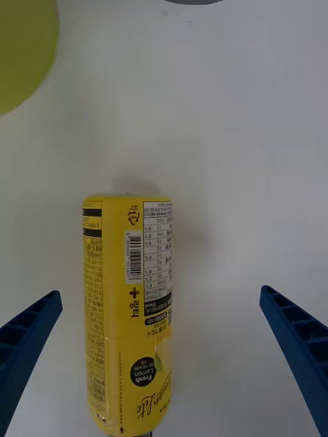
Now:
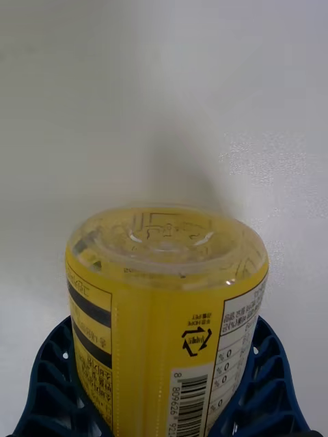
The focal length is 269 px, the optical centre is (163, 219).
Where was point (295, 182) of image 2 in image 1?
[214, 182]
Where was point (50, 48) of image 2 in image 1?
[83, 117]
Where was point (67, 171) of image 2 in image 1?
[87, 179]
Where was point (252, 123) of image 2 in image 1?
[187, 151]
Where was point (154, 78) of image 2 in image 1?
[135, 131]
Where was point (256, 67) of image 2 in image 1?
[186, 125]
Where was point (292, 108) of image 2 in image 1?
[207, 144]
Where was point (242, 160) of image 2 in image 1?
[184, 170]
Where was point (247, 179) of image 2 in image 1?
[187, 181]
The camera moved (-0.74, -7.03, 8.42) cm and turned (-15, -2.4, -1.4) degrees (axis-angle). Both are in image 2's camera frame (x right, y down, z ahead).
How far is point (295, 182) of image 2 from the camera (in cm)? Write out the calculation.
Match in image 1: (214, 182)
Lens distortion: small
Corrected for the turn = (214, 182) rotated by (15, 2.4, 1.4) degrees = (232, 107)
Disparity in y = 107 - 182 = -75 px
Pixels from centre = 107 - 219 = -112 px
Depth = (focal length * move down - pixels from centre * move ahead) / disparity = (269 * (-7.03) - (-112) * 8.42) / (-75) = (-1891.07 - (-943.04)) / (-75) = -948.03 / (-75) = 12.6 cm
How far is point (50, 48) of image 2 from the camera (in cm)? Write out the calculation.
Match in image 1: (83, 117)
Lens distortion: small
Corrected for the turn = (83, 117) rotated by (15, 2.4, 1.4) degrees = (88, 25)
Disparity in x = 88 - 50 = 38 px
Pixels from centre = 88 - 163 = -75 px
Depth = (focal length * move right - pixels from centre * move ahead) / disparity = (269 * (-0.74) - (-75) * 8.42) / 38 = (-199.06 - (-631.5)) / 38 = 432.44 / 38 = 11.4 cm
